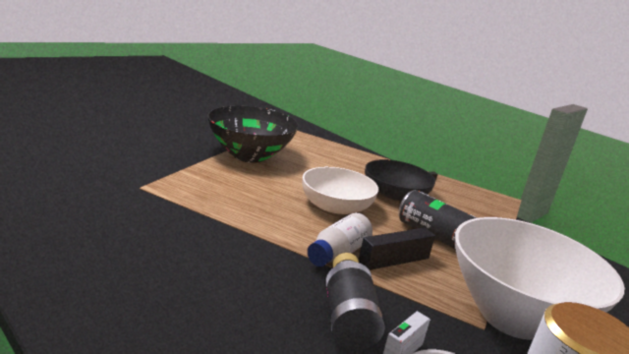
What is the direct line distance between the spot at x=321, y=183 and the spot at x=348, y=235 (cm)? 20.2 cm
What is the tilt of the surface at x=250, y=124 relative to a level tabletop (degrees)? 56°
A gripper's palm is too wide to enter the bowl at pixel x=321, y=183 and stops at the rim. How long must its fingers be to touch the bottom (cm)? 3.7 cm
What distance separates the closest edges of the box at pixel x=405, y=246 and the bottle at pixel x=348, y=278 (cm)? 3.2 cm
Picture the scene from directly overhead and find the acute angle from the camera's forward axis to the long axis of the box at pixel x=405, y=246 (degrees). 58°
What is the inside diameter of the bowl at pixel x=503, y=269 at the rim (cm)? 16.9 cm
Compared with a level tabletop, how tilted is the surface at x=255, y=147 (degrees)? 58°
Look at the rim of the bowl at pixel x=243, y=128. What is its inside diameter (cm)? 15.6 cm
